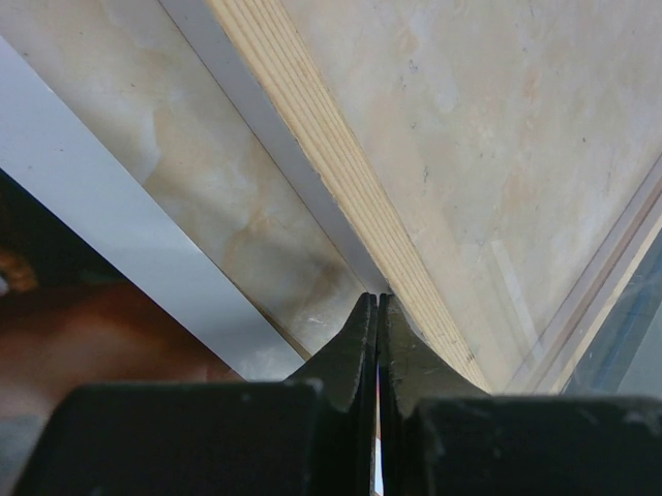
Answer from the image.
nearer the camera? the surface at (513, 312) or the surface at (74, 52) surface at (74, 52)
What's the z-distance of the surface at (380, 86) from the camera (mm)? 141
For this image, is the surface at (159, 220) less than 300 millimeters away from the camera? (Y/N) Y
